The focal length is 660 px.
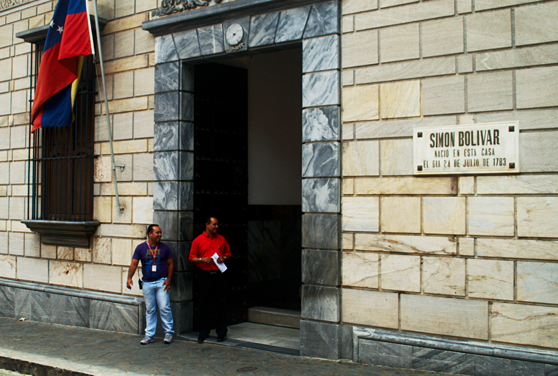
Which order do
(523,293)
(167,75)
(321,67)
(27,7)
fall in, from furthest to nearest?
1. (27,7)
2. (167,75)
3. (321,67)
4. (523,293)

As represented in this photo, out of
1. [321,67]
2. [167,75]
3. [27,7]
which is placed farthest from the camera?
[27,7]

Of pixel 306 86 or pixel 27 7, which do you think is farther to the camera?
pixel 27 7

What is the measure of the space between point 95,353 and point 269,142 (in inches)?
178

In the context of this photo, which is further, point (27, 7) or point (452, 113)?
point (27, 7)

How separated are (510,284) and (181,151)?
4462 mm

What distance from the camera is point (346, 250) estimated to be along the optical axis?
24.2ft

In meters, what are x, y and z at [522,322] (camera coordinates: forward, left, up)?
(6.34, -2.24, -1.24)

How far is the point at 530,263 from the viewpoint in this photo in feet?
20.8

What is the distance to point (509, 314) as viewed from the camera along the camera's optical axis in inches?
252

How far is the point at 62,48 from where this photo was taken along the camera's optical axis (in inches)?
361

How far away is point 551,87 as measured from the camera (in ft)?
20.4

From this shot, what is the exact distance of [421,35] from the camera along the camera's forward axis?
6.93 m

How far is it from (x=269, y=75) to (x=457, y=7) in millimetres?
4549

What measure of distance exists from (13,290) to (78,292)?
5.67ft

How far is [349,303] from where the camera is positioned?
7341mm

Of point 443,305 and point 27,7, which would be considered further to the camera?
point 27,7

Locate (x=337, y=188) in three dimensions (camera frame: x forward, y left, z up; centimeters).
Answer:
(743, -65, -1)

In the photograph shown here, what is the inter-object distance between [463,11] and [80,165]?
6.08m

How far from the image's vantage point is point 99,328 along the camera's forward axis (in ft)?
31.3

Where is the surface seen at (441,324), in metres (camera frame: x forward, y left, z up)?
(6.77, -1.61, -1.36)

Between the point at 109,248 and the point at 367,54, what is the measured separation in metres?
4.76

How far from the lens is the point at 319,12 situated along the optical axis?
24.8 feet
